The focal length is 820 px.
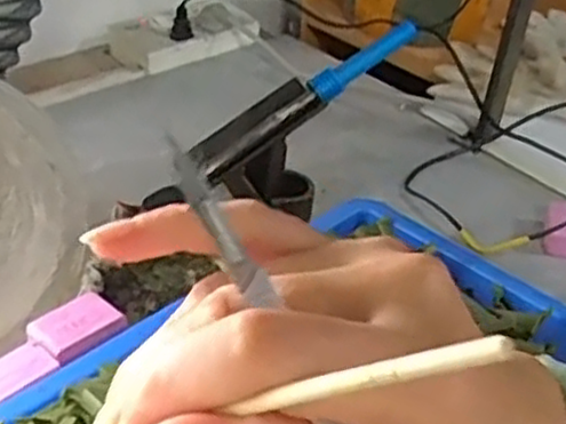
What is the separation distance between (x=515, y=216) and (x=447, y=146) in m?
0.154

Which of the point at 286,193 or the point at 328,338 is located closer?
the point at 328,338

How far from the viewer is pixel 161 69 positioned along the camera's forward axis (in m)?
1.060

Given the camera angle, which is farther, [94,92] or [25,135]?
[94,92]

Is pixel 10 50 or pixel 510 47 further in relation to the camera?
pixel 510 47

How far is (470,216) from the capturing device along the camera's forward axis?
30.96 inches

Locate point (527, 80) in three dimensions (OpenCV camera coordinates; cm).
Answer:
(30.1, -16.2, 98.3)

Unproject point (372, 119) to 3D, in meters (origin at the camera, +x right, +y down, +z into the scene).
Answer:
(0.108, -0.112, 0.983)

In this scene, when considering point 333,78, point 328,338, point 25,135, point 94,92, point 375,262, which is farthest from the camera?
point 94,92

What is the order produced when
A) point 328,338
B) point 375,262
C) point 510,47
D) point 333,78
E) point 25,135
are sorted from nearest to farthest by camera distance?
point 328,338 → point 375,262 → point 25,135 → point 333,78 → point 510,47

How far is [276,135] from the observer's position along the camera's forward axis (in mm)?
740

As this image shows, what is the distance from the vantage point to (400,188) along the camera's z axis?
83.3 cm

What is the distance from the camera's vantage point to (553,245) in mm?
733

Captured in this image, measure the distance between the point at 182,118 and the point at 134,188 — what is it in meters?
0.208

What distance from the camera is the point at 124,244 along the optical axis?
21.9cm

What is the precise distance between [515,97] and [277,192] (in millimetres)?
348

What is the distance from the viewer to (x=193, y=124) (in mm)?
1072

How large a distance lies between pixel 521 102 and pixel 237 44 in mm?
389

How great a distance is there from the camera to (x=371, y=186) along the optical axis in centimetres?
84.5

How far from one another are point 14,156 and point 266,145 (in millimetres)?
220

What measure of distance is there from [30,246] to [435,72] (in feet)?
1.959

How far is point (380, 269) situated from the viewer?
21.2cm

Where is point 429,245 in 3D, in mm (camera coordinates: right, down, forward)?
(113, 26, 623)
